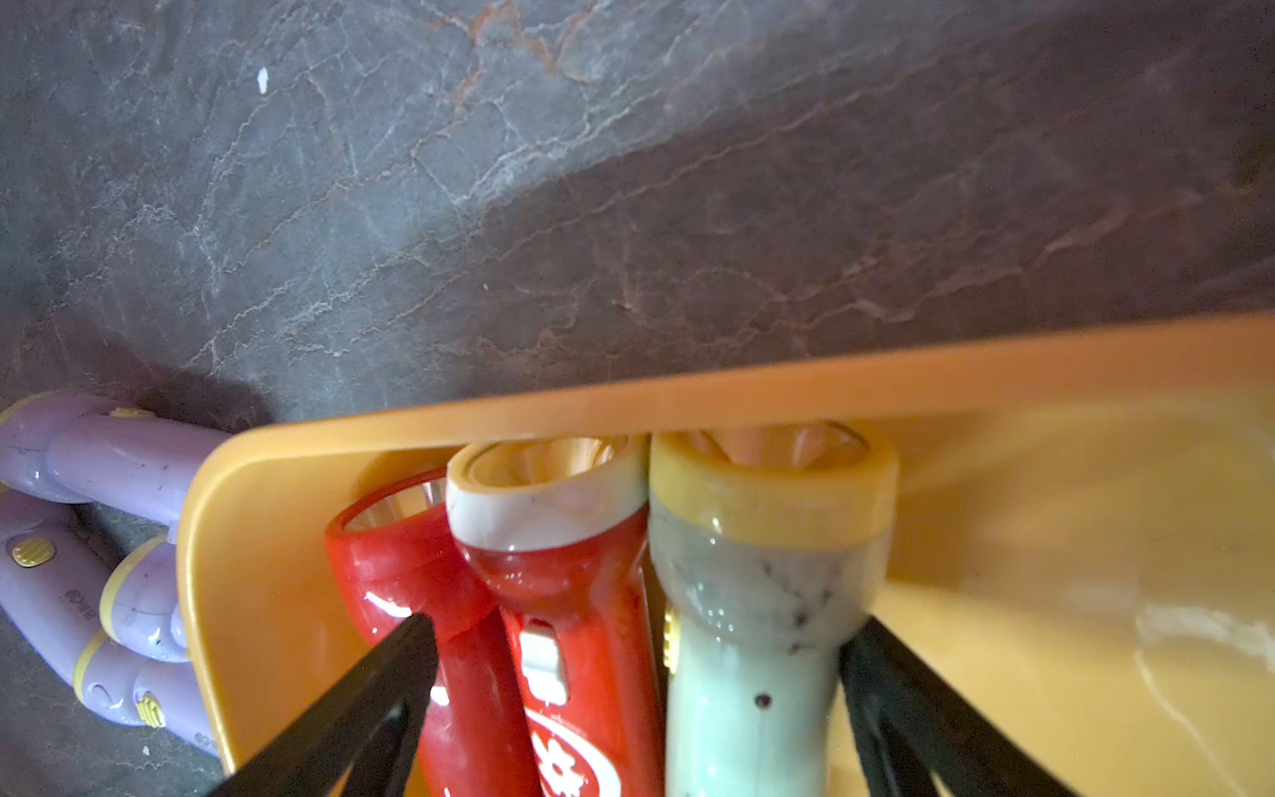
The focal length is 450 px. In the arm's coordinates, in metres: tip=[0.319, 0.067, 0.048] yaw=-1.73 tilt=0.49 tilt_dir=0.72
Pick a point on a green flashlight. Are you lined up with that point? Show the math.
Green flashlight: at (760, 606)
Going straight down, the gripper lands at: (640, 633)
Error right in the image ~ 0.026 m
Error up in the image ~ 0.022 m
Image right, in the arm's axes = (cos(yaw), sin(yaw)) = (cos(-1.73), sin(-1.73)) = (-0.159, -0.987)
Image up, in the arm's axes = (-sin(yaw), cos(yaw)) = (0.987, -0.159)
Move = error right * image right + error up * image up = 0.026 * (-0.159, -0.987) + 0.022 * (0.987, -0.159) = (0.018, -0.029) m
Target = tip + move = (0.319, 0.067) + (0.018, -0.029) = (0.337, 0.038) m
Length of the move = sqrt(0.018**2 + (-0.029)**2) = 0.034 m
Lined up (within 0.02 m)? 0.034 >= 0.02, so no
